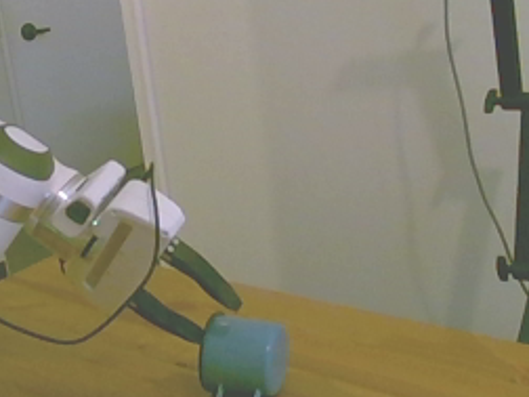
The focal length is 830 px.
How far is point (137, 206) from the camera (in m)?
0.829
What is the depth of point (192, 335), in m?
0.930
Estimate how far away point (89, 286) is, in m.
0.949
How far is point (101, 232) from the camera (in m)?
0.866
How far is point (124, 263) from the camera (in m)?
0.889
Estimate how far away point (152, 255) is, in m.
0.861
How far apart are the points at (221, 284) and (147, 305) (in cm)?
10.4
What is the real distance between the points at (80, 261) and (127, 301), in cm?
7.2
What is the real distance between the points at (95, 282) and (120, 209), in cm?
14.4
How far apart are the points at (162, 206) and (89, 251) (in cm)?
10.5
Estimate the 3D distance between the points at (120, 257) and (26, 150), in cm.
16.7
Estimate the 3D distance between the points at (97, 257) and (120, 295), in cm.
5.4
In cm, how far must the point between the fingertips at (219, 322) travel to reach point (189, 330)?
4.4
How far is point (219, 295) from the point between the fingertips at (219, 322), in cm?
5.6
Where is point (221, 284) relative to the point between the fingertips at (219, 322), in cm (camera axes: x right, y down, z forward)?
0.1, -4.7, -3.4
